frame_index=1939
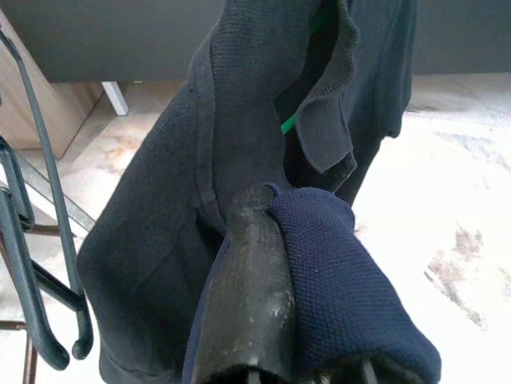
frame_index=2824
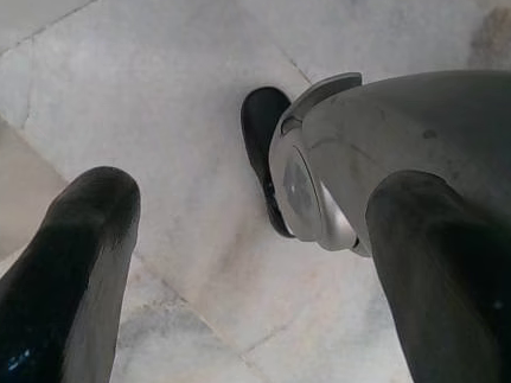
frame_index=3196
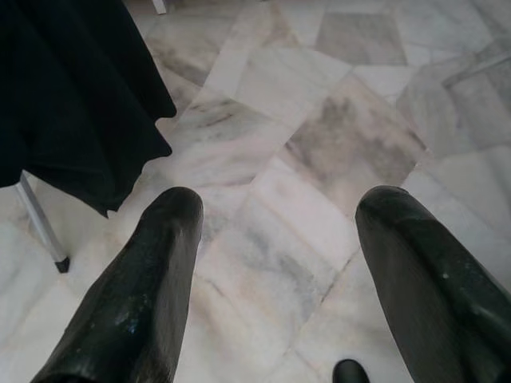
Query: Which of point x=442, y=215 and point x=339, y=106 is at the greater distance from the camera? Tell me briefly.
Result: Point x=339, y=106, it's more distant.
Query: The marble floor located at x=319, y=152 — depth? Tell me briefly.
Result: Approximately 82.4 cm.
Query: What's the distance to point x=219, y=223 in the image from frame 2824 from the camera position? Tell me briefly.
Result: It's about 61.4 cm away.
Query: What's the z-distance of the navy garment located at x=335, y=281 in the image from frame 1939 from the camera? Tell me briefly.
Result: 5.8 cm.
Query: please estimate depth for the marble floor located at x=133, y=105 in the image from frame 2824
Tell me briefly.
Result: Depth: 57.6 cm.
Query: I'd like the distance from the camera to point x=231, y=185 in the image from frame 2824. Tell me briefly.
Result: Approximately 60.6 cm.
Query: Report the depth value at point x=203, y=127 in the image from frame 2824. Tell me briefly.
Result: Close to 58.9 cm.
